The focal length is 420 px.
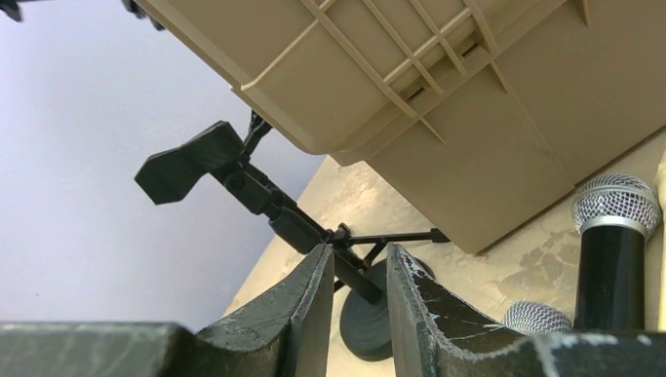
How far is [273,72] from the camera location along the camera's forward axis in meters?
0.21

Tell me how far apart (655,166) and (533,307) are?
0.15 metres

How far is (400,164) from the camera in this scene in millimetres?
306

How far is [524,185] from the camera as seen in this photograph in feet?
1.06

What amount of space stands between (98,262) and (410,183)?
1.823ft

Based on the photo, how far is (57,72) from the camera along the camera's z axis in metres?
0.67

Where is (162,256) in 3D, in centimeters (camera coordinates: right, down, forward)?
(-28.1, 11.3, 71.5)

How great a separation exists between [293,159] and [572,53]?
2.138ft

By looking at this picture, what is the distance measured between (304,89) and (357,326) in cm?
26.4

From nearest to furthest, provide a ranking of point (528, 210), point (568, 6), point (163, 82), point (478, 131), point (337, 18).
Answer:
point (337, 18), point (568, 6), point (478, 131), point (528, 210), point (163, 82)

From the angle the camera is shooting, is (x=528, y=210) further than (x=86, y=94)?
No

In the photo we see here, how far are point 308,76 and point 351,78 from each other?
0.02 metres

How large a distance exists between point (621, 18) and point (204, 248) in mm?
676

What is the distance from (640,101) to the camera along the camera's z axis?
0.29 meters

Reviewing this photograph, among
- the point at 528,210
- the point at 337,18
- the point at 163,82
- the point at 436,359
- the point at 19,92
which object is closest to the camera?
the point at 436,359

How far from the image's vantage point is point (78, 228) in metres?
0.66

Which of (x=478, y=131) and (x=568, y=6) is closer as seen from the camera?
(x=568, y=6)

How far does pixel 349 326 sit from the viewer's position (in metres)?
0.41

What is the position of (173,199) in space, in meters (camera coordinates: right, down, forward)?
(-0.118, 0.008, 0.321)

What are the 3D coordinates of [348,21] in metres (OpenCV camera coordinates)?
(0.007, -0.076, 0.197)

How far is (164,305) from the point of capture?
70.7cm

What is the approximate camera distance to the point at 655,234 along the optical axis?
0.26 meters

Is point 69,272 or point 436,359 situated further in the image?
point 69,272
